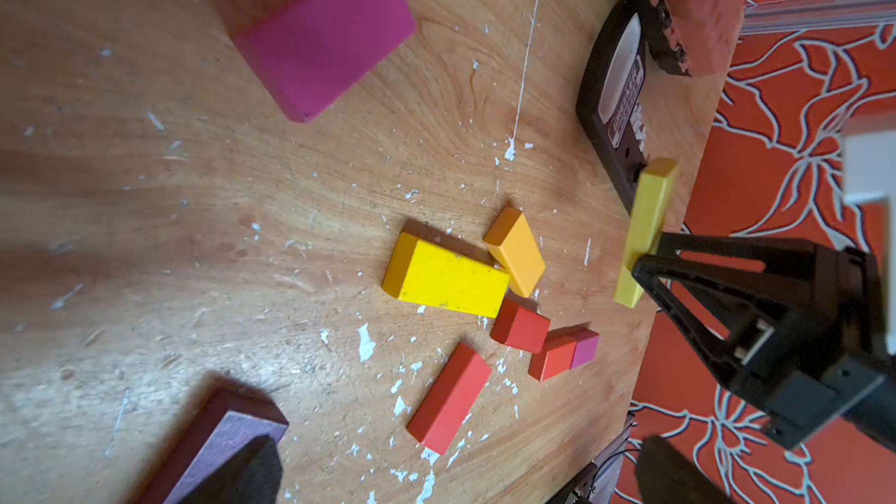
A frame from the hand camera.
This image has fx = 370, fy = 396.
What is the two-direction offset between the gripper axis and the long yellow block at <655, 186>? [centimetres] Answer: Right: 11.2 cm, up: 2.3 cm.
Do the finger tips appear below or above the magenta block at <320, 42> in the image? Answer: Below.
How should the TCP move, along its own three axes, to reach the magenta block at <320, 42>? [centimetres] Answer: Left: 4.5 cm, up: 8.9 cm, forward: 7.6 cm.
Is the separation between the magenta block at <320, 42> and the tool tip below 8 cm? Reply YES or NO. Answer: NO.
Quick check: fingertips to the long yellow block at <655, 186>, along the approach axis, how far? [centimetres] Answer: 13.6 cm.
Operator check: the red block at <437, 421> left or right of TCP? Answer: Left.
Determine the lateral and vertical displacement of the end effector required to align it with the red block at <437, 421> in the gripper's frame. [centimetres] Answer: Left: 1.1 cm, down: 10.2 cm.
